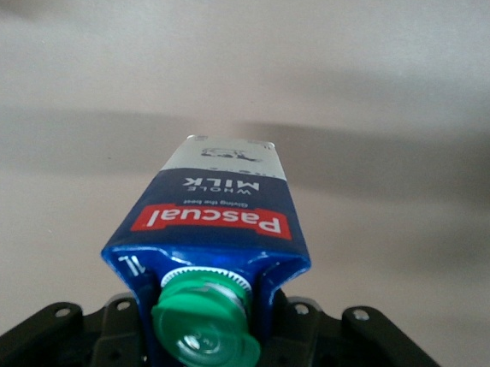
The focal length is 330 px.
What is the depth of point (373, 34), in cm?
39.1
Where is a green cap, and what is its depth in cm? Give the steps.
Pixel: (204, 325)
Edge pixels: (152, 318), (247, 318)
Apparent size = 247 − 152 = 95 px
Physical size ≈ 3.0 cm
Distance from the camera = focal length × physical size / apparent size = 330 × 3.0 / 95 = 10.4 cm
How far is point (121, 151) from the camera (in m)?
0.45
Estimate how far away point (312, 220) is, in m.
0.48
